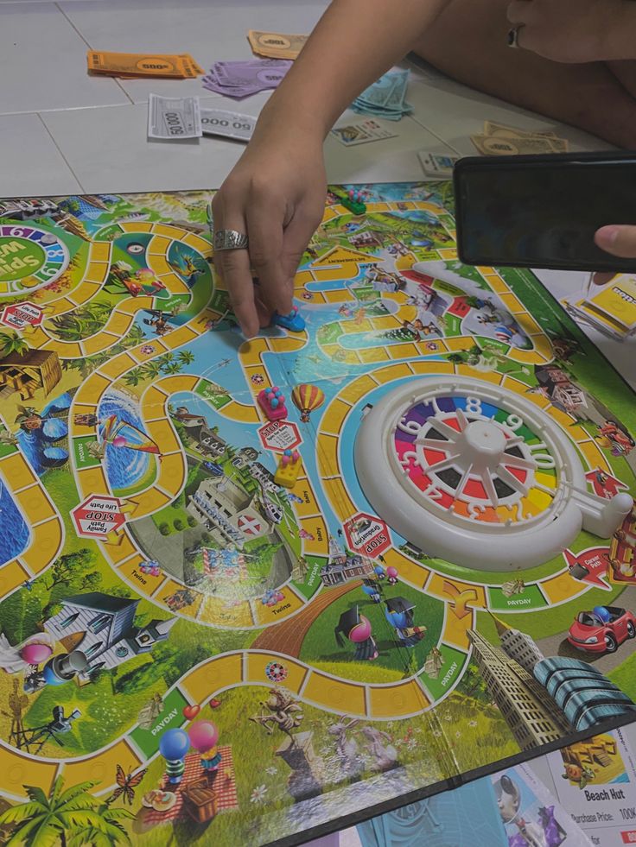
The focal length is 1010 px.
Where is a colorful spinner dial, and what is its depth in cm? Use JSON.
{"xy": [477, 476], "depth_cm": 62.3}
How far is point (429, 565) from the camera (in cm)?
59.7
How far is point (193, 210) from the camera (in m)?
0.815
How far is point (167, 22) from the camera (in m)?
1.147
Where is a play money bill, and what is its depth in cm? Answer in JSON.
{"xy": [140, 64], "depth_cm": 102.5}
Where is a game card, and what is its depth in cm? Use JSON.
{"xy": [362, 133], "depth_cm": 96.4}
